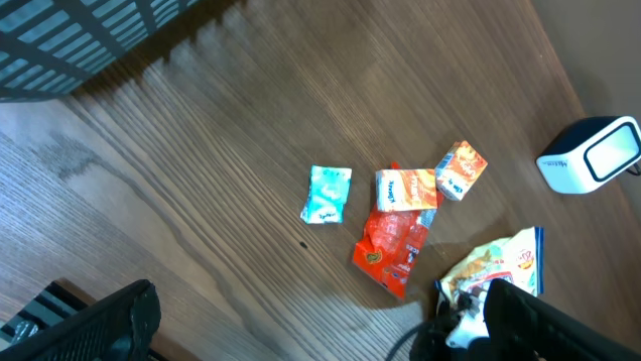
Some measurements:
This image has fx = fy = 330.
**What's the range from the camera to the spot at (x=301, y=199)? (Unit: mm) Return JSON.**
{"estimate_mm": 425}

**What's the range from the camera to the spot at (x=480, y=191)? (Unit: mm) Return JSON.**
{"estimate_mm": 520}

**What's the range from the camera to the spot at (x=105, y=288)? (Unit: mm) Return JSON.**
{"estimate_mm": 363}

